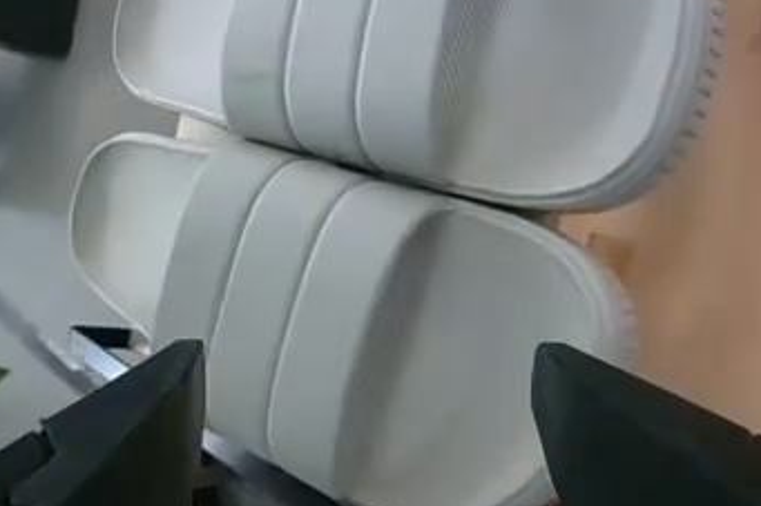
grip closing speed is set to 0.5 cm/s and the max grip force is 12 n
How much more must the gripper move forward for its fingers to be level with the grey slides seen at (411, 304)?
7.6 cm
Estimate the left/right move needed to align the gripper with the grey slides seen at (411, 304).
1.7 cm to the right
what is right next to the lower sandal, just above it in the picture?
another matching sandal
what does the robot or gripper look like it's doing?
probably picking up or placing footwear
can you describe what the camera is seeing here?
two pale grey or white slip-on sandals with wide ribbed straps lie side by side, seen up close. dark gripper fingers come in from the bottom left and bottom right. there's a light wood-coloured surface on the right and a grey area on the left.
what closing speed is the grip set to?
0.5 cm/s
